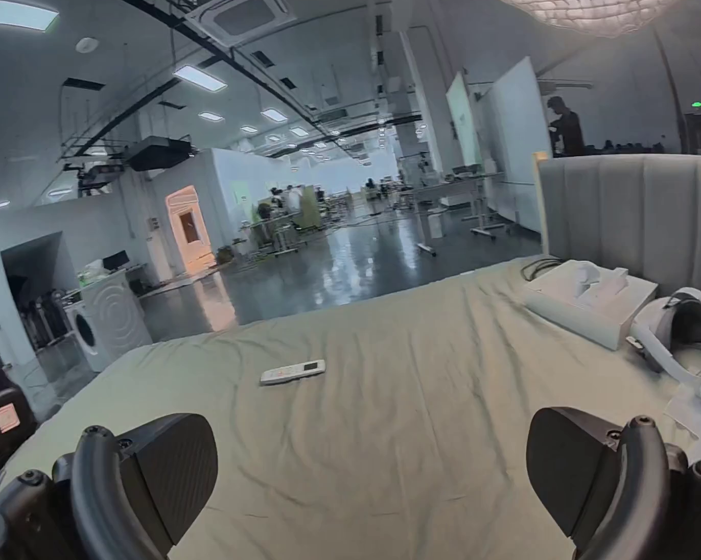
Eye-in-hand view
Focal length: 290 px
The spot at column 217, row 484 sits 1.3 ft from the camera.
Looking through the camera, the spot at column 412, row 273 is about 8.9 ft away.
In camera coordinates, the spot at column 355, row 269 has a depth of 11.4 ft.
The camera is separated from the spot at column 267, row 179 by 23.6 ft.
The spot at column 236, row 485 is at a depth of 1.3 ft.
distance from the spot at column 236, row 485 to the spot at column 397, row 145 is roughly 24.0 ft
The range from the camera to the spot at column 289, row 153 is 22.7 ft.
